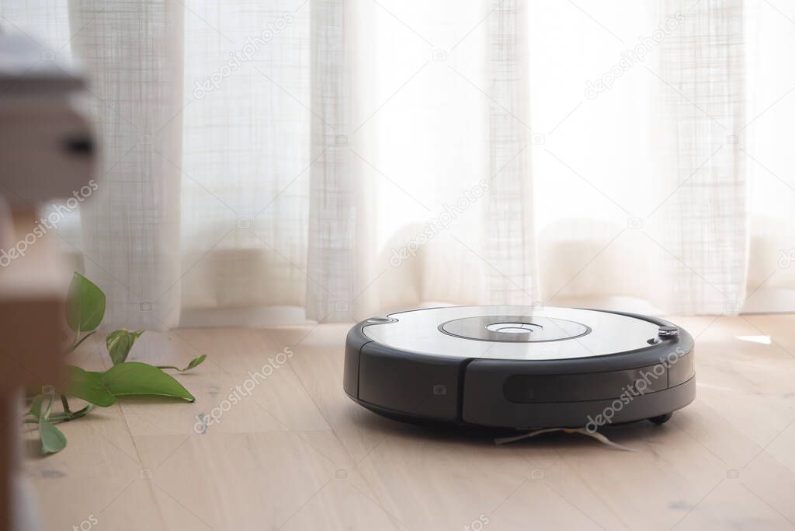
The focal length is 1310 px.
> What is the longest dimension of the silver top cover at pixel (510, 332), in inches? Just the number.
11.6
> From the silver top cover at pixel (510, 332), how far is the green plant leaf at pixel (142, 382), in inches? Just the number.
14.8
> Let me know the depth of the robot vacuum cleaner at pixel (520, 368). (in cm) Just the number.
117.5
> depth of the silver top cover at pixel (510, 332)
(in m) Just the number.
1.310
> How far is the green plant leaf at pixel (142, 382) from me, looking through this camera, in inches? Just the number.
52.2
